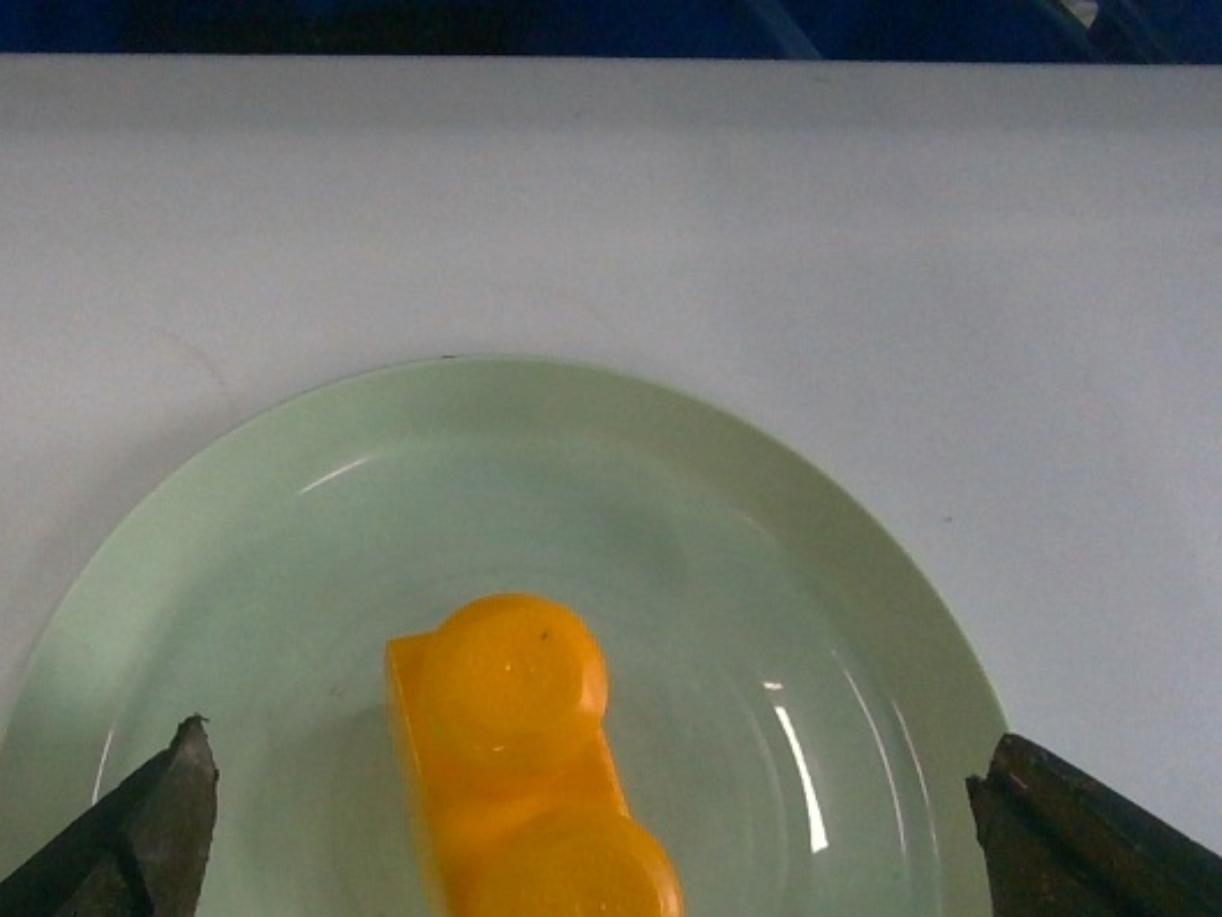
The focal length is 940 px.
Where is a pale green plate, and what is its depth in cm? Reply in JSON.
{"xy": [211, 576], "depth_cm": 18.3}
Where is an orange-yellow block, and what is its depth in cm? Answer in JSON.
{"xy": [534, 821], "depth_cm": 12.8}
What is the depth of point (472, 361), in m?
0.197
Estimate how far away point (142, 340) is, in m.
0.212
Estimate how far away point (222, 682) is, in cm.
17.8
